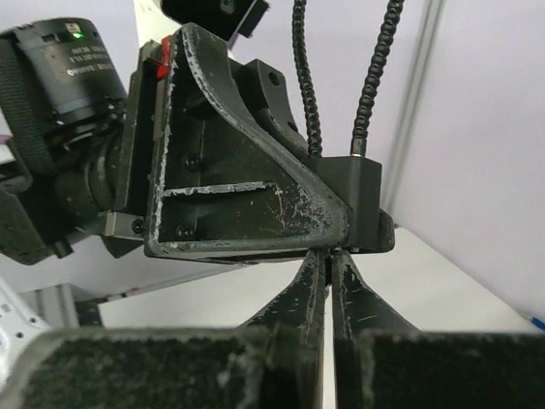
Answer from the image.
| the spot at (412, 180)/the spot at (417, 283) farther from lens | The spot at (412, 180) |
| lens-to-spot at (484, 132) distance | 31 in |
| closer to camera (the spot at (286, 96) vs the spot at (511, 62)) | The spot at (286, 96) |
